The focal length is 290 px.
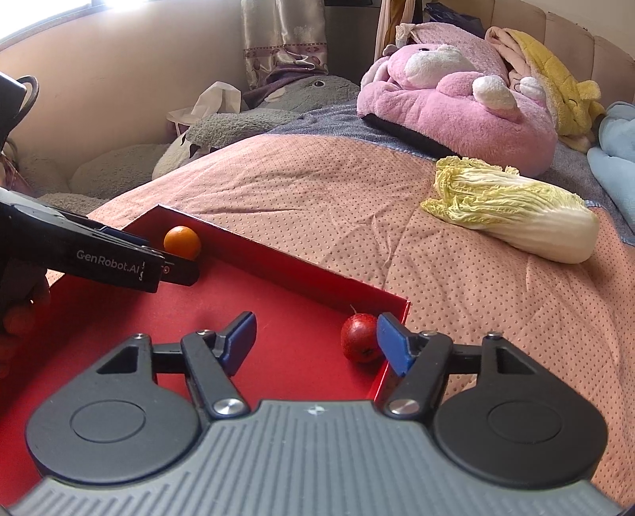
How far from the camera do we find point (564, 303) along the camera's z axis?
0.199m

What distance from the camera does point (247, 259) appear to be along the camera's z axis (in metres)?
0.232

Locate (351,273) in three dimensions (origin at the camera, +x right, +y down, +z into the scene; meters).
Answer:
(0.028, 0.020, 0.243)

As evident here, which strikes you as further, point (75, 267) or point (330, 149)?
point (330, 149)

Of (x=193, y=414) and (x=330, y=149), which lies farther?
(x=330, y=149)

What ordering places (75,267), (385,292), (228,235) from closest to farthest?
(75,267) → (385,292) → (228,235)

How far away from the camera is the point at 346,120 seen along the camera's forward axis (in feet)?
1.806

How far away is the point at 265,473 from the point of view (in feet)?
0.116

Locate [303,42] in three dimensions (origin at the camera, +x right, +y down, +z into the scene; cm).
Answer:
(-6.5, -95.3, 112.8)

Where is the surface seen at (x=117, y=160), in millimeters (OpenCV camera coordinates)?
(-693, -307, 827)

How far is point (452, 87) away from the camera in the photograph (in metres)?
0.364

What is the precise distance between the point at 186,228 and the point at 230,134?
56.3 cm

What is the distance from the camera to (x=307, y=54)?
1154 millimetres

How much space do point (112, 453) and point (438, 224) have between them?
299mm

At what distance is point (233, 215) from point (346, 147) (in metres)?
0.201

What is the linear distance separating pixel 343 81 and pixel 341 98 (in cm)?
15.5

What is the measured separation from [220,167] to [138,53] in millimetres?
998

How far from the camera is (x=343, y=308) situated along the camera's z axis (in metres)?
0.210

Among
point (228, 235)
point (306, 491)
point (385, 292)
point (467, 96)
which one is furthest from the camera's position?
point (467, 96)

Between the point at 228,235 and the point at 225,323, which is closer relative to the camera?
the point at 225,323

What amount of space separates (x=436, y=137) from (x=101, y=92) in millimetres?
1147

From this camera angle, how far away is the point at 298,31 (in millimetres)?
1095

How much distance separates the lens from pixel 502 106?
30.0 centimetres
